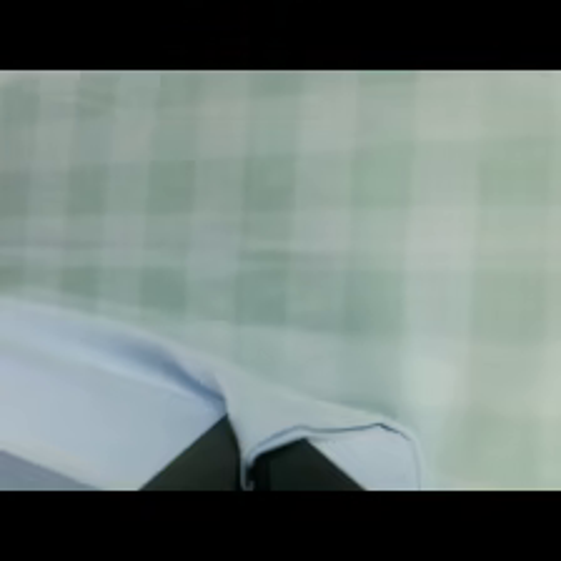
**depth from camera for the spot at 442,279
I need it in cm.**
35.8 centimeters

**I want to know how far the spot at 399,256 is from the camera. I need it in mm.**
370 millimeters

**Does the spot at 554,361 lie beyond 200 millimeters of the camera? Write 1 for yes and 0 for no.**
1

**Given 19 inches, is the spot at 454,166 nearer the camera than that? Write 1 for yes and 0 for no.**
1

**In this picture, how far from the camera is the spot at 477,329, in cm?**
34.7 centimeters

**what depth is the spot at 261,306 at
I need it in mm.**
403 millimeters

